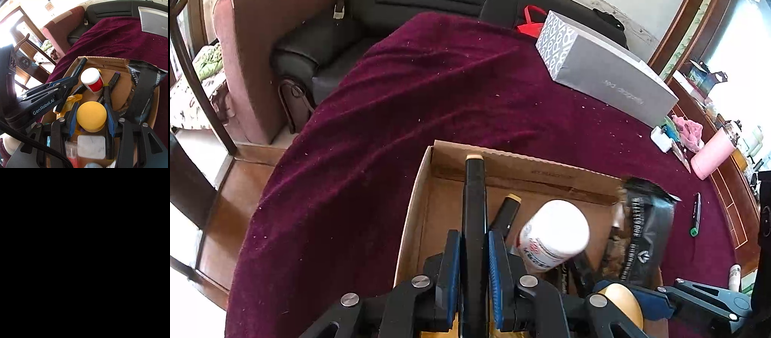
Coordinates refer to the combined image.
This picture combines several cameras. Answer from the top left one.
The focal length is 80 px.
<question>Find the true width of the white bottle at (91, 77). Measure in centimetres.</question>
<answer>Approximately 3.2 cm.</answer>
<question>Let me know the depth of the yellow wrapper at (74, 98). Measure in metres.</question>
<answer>Approximately 0.152 m.</answer>
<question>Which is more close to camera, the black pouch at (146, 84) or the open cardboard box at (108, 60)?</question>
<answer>The black pouch.</answer>
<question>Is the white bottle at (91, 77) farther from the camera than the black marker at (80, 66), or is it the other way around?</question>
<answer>The black marker.</answer>
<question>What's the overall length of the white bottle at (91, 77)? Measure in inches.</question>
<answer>Approximately 1.8 in.</answer>
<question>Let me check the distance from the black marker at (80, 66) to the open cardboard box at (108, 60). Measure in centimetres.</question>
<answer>Approximately 6.3 cm.</answer>
